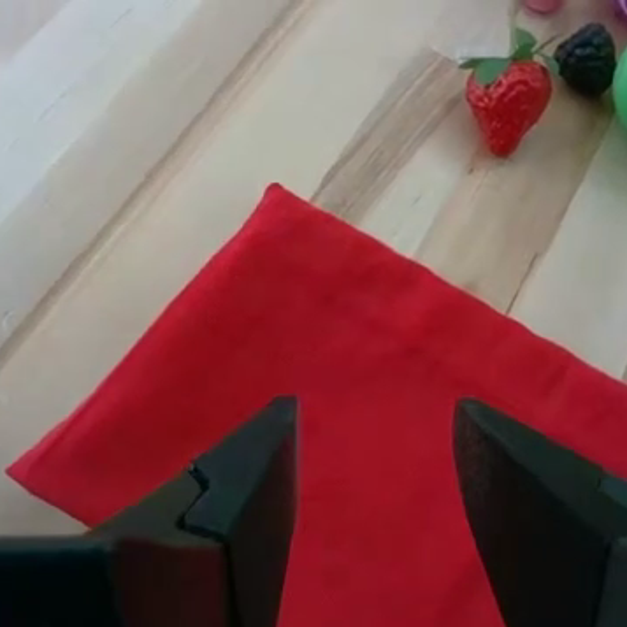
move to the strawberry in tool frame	61 millimetres right; 69 millimetres up; 144 millimetres forward
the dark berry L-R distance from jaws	101 millimetres right
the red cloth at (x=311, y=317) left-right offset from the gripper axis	16 millimetres left
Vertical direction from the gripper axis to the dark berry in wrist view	up
